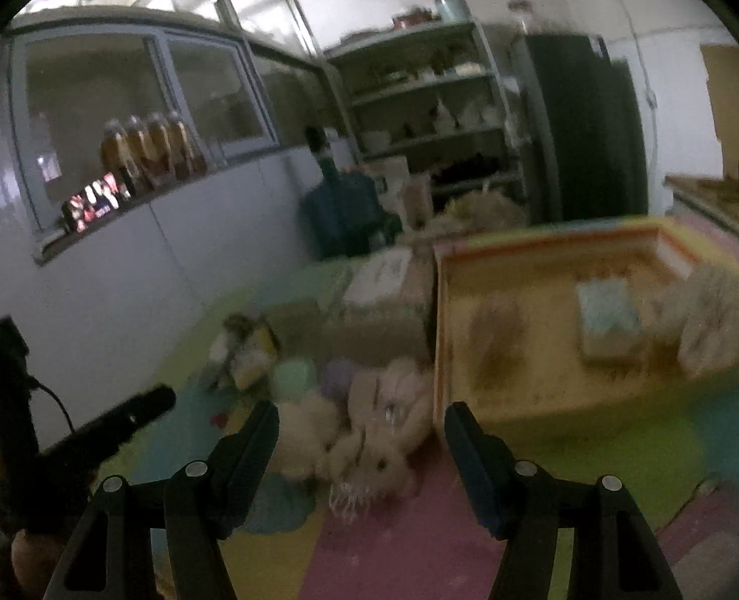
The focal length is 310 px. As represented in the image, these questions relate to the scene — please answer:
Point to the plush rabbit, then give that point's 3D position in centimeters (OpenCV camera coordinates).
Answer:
(376, 448), at (0.4, 8.0, 15.5)

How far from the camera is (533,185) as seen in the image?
178.6 centimetres

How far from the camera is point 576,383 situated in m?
0.177

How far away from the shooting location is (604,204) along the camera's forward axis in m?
1.473

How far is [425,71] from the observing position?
164.7 cm

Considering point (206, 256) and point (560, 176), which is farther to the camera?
point (560, 176)

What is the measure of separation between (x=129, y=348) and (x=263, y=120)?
1.075m

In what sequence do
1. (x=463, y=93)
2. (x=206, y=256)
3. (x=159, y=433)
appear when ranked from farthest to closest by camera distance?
1. (x=463, y=93)
2. (x=206, y=256)
3. (x=159, y=433)

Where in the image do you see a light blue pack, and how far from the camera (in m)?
(608, 312), 0.180 m

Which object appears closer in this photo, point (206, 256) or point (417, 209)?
point (206, 256)

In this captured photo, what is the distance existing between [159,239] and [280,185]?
0.542 metres

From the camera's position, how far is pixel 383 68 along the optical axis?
5.719 ft

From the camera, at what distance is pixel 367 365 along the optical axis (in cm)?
26.6

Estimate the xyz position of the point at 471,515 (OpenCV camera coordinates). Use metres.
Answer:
(0.056, 0.115, 0.132)

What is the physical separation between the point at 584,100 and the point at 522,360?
74.76 inches

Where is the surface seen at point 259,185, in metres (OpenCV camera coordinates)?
(-0.323, -0.345, 0.844)

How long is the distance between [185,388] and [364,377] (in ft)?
0.939

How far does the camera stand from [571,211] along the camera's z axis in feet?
5.126

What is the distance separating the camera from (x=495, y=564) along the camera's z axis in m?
0.102

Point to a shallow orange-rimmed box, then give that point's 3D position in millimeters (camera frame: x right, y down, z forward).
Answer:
(543, 251), at (197, -58, 312)
